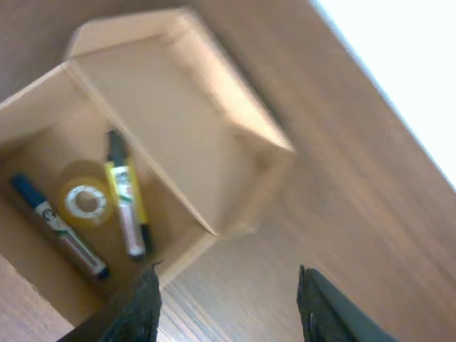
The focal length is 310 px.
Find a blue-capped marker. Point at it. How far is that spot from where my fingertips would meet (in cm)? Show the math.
Where the fingertips would meet: pixel (230, 283), depth ≈ 9.5 cm
Blue-capped marker: pixel (95, 266), depth ≈ 32.8 cm
Ahead = object depth - fingertip depth = 32.8 - 9.5 = 23.3 cm
Right of the fingertips ≈ -14.5 cm
Down from the fingertips ≈ 6.8 cm
Distance = √(ahead² + right² + down²) = √(23.3² + (-14.5)² + 6.8²) = 28.3 cm
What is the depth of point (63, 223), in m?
0.323
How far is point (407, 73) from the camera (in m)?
0.402
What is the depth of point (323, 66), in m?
0.426
